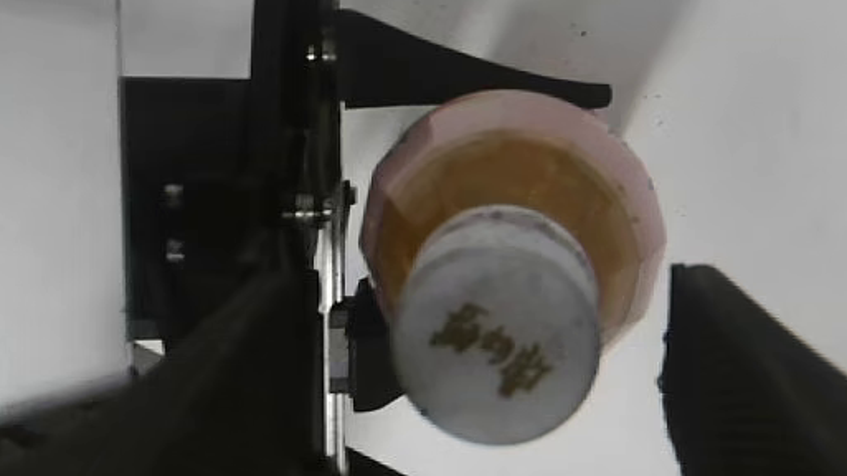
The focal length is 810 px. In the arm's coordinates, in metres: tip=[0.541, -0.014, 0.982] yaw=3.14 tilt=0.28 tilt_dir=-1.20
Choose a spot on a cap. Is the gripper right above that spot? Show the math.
Cap: at (499, 349)
Where the gripper would land: (485, 330)
Offset right in the image ≈ 0.003 m
Offset up in the image ≈ 0.004 m
Image right, in the arm's axes = (cos(yaw), sin(yaw)) = (cos(3.14), sin(3.14)) = (-1.000, 0.002)
Image up, in the arm's axes = (-sin(yaw), cos(yaw)) = (-0.002, -1.000)
Move = offset right × image right + offset up × image up = 0.003 × (-1.000, 0.002) + 0.004 × (-0.002, -1.000) = (-0.003, -0.004) m
New position = tip + move = (0.541, -0.014) + (-0.003, -0.004) = (0.538, -0.018) m
Length of the move = √((-0.003)² + (-0.004)²) = 0.005 m
Lined up (within 0.02 m)? 0.005 < 0.02, so yes
